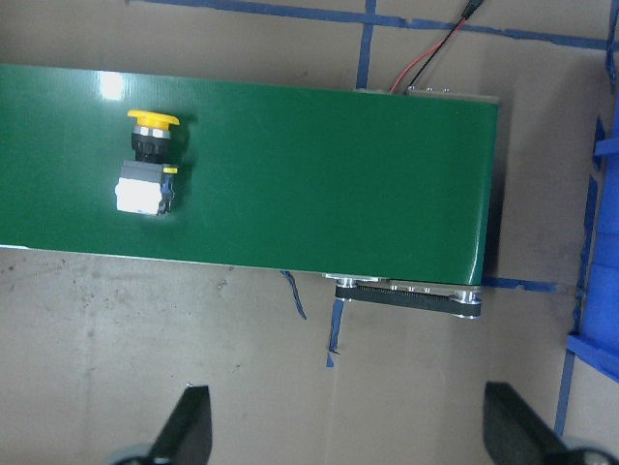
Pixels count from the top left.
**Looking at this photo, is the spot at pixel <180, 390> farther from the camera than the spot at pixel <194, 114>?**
Yes.

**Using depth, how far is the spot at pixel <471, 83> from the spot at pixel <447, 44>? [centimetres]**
About 4.5 cm.

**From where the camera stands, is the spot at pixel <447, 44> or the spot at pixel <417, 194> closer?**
The spot at pixel <417, 194>.

